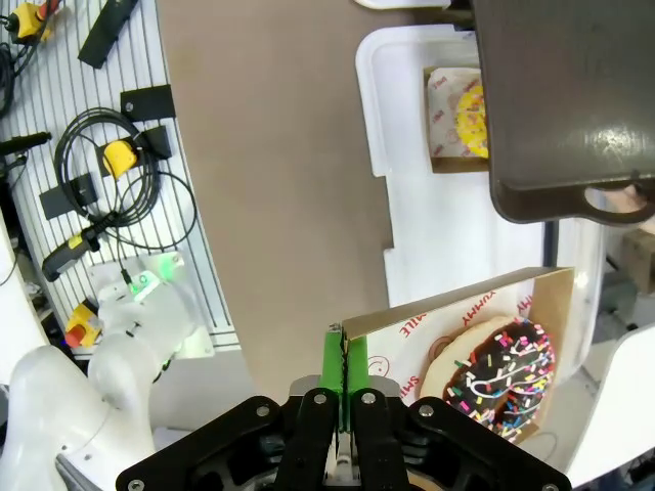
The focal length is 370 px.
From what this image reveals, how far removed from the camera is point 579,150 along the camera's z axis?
27.3cm

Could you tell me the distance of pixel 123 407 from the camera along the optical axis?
0.45 metres

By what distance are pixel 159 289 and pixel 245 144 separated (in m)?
0.35

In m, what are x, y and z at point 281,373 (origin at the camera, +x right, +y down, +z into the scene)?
(-0.077, 0.198, 0.588)

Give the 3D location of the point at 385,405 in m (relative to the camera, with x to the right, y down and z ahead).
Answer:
(0.016, 0.043, 0.099)

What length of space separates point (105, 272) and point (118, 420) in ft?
1.16

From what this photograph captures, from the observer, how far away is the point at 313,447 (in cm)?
8.3

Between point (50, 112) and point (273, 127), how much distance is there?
508 mm

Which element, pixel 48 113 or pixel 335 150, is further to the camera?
pixel 48 113

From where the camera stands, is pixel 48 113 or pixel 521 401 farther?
pixel 48 113

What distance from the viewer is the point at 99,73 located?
1.751 ft

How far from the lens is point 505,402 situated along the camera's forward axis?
17.1 cm

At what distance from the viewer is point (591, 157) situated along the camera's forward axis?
10.80 inches

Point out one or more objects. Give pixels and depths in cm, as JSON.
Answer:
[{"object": "open cardboard tray", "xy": [461, 306], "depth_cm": 16.9}]

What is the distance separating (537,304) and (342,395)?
130 millimetres

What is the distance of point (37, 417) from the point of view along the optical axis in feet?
0.96

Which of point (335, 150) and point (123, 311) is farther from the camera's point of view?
point (123, 311)

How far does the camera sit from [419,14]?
0.39 m
